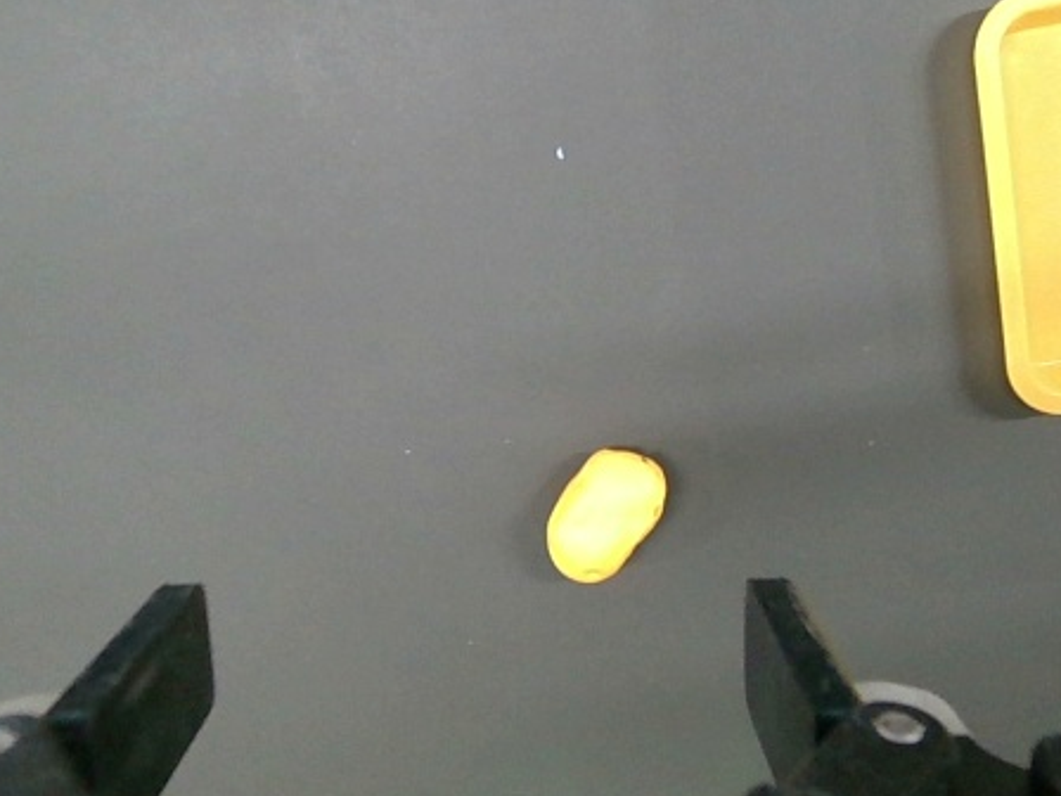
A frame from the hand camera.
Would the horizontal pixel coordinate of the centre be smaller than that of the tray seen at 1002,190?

yes

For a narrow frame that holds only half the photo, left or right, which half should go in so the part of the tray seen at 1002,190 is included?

right

